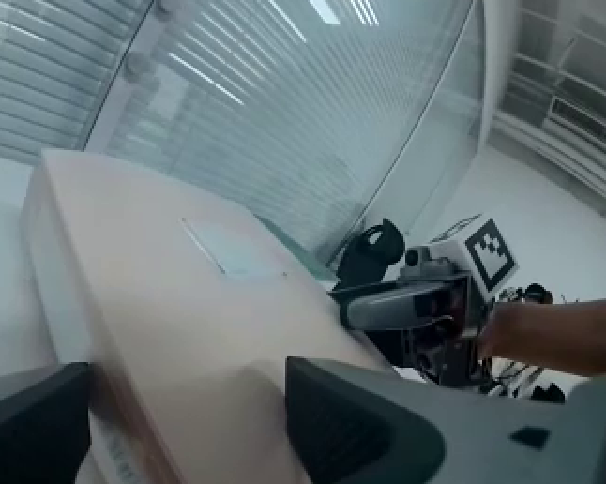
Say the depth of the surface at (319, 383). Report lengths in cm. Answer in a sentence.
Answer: The camera is separated from the surface at (319, 383) by 7.8 cm.
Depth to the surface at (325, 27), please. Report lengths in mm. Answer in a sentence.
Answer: The surface at (325, 27) is at a depth of 551 mm.
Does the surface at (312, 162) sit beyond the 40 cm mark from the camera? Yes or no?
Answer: Yes
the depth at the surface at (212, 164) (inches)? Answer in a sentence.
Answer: The distance between the lens and the surface at (212, 164) is 20.9 in.
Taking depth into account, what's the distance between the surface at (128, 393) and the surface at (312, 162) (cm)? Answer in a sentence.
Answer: The straight-line distance between the surface at (128, 393) and the surface at (312, 162) is 77.3 cm.
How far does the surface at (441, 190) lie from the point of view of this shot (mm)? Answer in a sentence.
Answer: From the lens, the surface at (441, 190) is about 2370 mm away.
